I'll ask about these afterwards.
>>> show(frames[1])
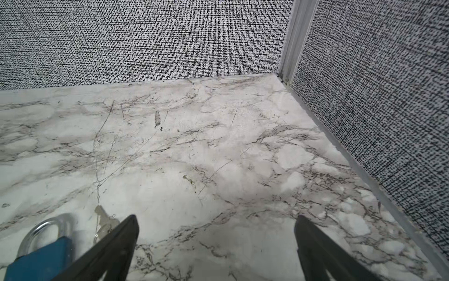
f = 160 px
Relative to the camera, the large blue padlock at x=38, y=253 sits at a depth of 5.5 inches.
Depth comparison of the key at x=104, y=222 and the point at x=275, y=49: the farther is the point at x=275, y=49.
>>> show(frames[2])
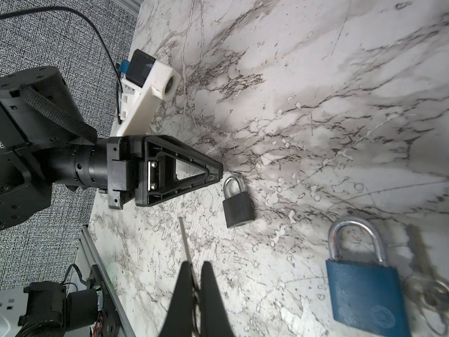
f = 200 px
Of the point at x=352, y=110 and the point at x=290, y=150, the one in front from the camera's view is the point at x=352, y=110.
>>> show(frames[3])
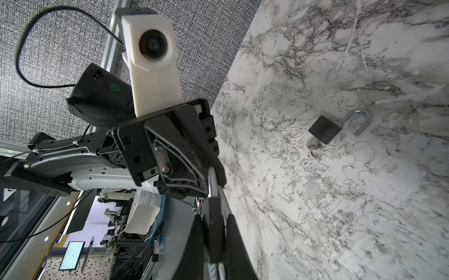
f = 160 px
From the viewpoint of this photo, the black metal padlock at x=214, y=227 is 3.1 inches away.
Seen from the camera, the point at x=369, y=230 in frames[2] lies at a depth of 5.7 inches.
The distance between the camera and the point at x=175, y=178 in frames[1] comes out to 8.3 inches.
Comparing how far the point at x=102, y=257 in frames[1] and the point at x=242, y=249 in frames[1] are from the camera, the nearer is the point at x=102, y=257 in frames[1].
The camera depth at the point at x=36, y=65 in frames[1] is 14.9 inches.
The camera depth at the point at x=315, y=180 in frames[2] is 7.0 inches.
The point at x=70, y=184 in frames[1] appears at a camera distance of 8.0 inches.
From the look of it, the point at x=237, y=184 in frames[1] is 8.0 inches from the camera.
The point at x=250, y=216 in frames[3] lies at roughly 12.0 inches from the camera.
